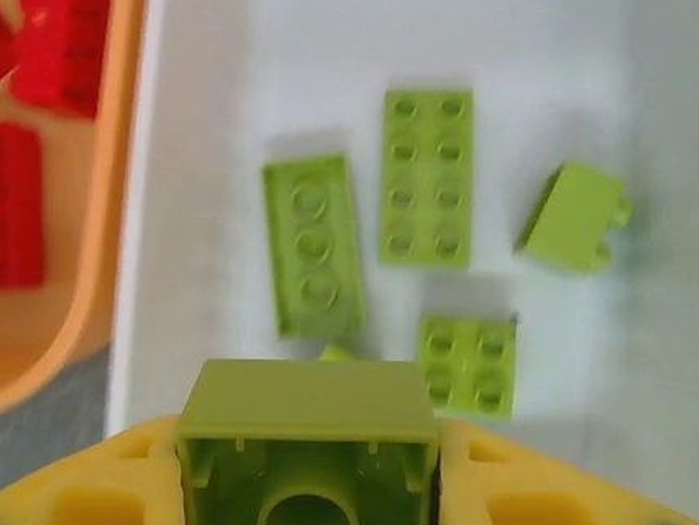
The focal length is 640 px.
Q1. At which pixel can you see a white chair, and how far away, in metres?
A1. I can't find the white chair in this picture.

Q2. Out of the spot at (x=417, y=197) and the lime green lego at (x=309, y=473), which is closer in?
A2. It looks like the lime green lego at (x=309, y=473) is nearer.

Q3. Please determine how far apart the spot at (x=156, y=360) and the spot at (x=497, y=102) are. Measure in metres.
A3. Straight line: 0.15m.

